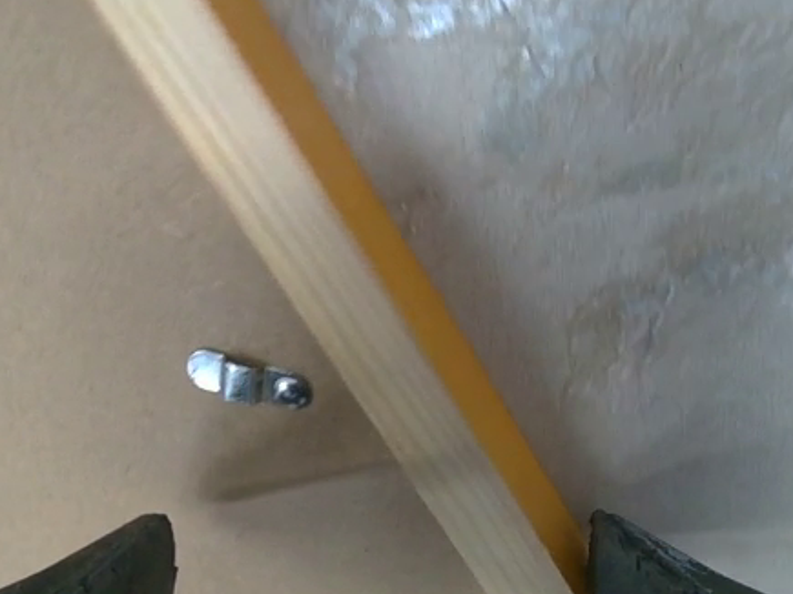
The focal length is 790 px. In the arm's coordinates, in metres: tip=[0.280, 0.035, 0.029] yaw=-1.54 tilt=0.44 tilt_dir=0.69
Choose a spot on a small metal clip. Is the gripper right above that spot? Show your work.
Small metal clip: at (250, 383)
Spot straight below the gripper: (397, 492)
Gap right in the picture ≈ -0.029 m
Gap up in the picture ≈ 0.022 m
Picture right, in the arm's axes = (cos(yaw), sin(yaw)) = (cos(-1.54), sin(-1.54)) = (0.031, -1.000)
Picture up, in the arm's axes = (-sin(yaw), cos(yaw)) = (1.000, 0.031)
Move = gap right × picture right + gap up × picture up = -0.029 × (0.031, -1.000) + 0.022 × (1.000, 0.031) = (0.021, 0.030) m
New position = tip + move = (0.280, 0.035) + (0.021, 0.030) = (0.301, 0.065) m
Distance to move = √(0.021² + 0.030²) = 0.037 m
Lined up (within 0.02 m)? 0.037 ≥ 0.02, so no
